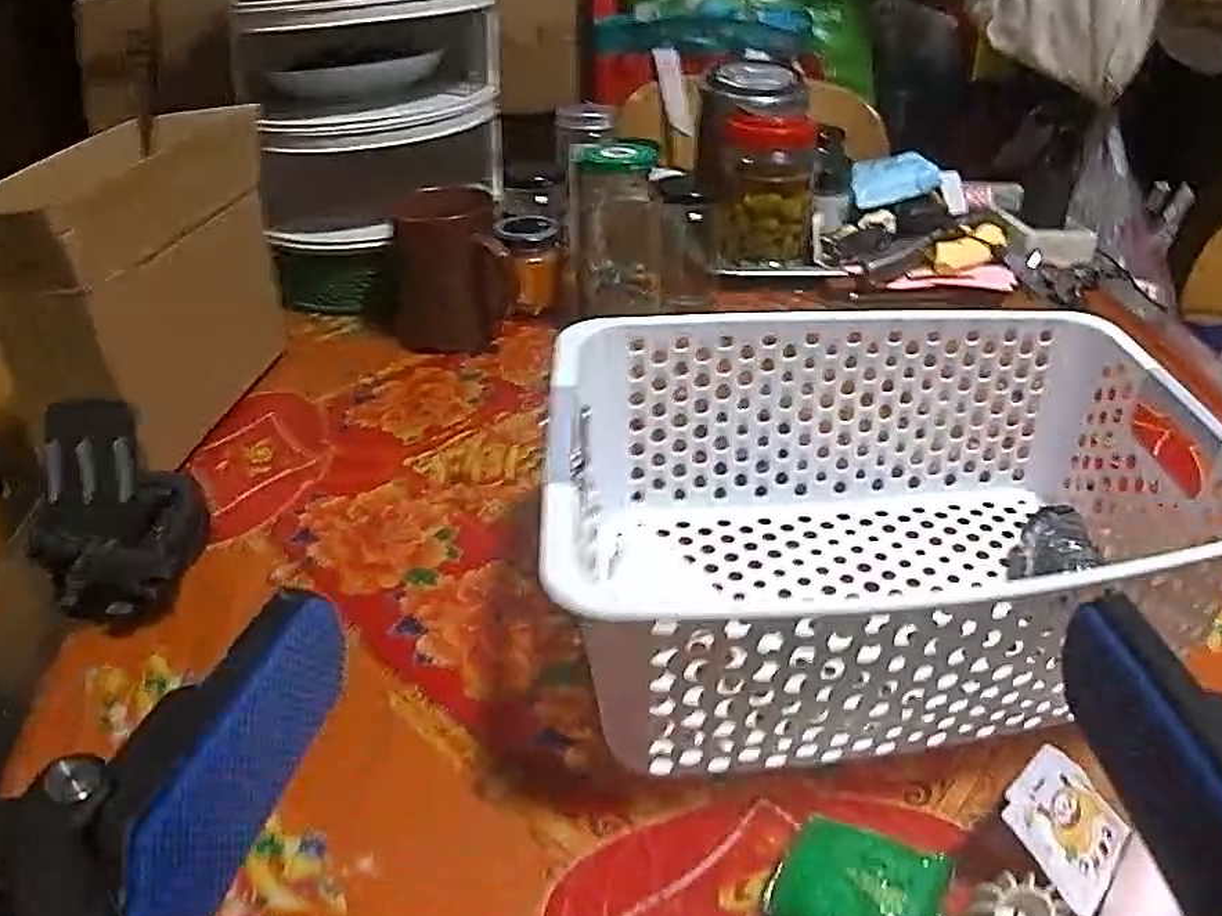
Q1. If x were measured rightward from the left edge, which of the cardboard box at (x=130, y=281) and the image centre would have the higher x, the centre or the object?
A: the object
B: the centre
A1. B: the centre

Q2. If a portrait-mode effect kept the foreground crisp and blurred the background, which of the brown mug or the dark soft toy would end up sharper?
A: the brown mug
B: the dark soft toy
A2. B: the dark soft toy

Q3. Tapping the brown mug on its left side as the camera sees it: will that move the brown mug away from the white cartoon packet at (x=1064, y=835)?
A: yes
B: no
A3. B: no

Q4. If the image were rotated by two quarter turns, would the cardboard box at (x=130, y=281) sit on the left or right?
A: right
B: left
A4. A: right

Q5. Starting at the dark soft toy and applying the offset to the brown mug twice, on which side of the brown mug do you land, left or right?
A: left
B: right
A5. A: left

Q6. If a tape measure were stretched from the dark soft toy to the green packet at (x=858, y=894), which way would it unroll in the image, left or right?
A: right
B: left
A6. B: left

